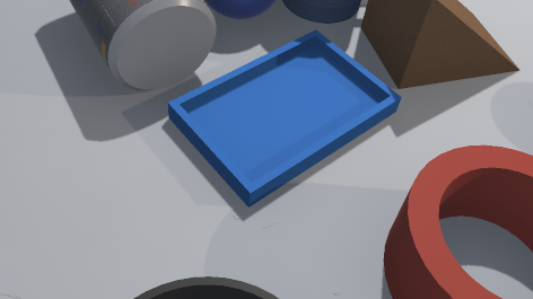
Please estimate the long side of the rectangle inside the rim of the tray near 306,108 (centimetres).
11.8
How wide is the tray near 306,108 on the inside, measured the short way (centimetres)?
7.3
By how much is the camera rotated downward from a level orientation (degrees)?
52
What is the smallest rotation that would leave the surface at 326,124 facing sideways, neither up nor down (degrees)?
90
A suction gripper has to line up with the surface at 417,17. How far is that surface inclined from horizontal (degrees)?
90
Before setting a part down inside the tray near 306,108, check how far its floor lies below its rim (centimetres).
1.0
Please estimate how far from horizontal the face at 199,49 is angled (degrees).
90
